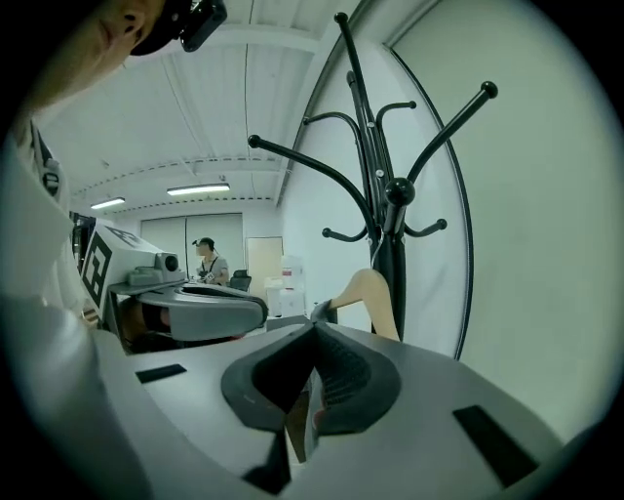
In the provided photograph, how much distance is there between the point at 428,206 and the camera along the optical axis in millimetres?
361

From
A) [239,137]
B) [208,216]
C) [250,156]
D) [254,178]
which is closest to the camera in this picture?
[239,137]

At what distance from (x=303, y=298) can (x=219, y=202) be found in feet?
11.188

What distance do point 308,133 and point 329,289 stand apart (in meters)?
1.669

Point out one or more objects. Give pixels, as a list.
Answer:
- hanger [375,299]

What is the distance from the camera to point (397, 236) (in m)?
0.187

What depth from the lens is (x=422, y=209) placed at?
38.2 cm

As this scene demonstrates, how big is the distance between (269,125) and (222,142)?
0.740 metres

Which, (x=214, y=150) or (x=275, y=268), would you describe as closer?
(x=214, y=150)

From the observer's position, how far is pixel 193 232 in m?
3.316

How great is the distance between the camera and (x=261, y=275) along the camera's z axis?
3.401m

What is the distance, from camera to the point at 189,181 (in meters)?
2.210

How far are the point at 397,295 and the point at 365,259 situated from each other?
0.504 m

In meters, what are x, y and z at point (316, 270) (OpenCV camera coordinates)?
(0.023, 0.208, 1.362)

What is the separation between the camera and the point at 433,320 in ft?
1.119

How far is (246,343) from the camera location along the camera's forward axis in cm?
6.9

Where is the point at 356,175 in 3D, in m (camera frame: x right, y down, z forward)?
(0.218, -0.378, 0.698)

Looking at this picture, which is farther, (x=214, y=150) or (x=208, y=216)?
(x=208, y=216)
